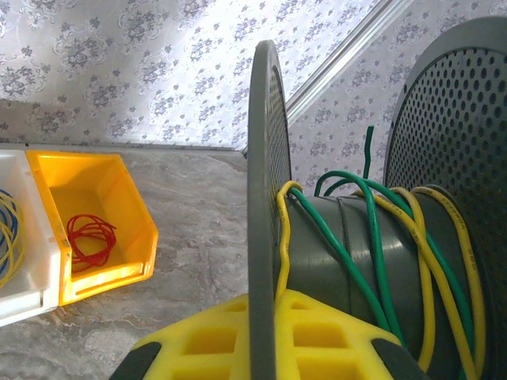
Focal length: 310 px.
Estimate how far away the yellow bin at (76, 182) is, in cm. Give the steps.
Real size ≈ 18.2 cm
Edge pixels: (83, 154), (112, 288)
Apparent size = √((112 − 83)² + (288 − 154)²) = 137 px
Depth = focal length × real size / apparent size = 310 × 18.2 / 137 = 41.2 cm
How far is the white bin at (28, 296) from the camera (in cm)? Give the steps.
Real size ≈ 16.0 cm
Edge pixels: (30, 169), (30, 317)
Apparent size = 317 − 169 = 148 px
Depth = focal length × real size / apparent size = 310 × 16.0 / 148 = 33.5 cm
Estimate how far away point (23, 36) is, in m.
0.36
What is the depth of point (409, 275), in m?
0.10
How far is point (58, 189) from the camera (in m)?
0.44
